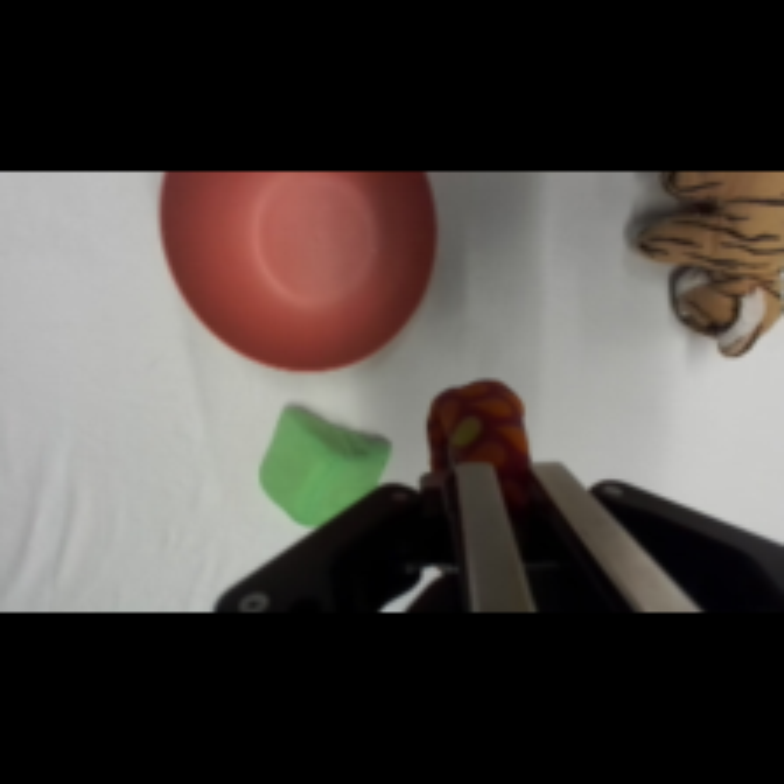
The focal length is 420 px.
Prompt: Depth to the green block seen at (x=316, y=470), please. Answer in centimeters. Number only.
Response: 32.2

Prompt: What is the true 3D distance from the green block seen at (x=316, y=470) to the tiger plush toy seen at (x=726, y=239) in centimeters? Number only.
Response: 31.0

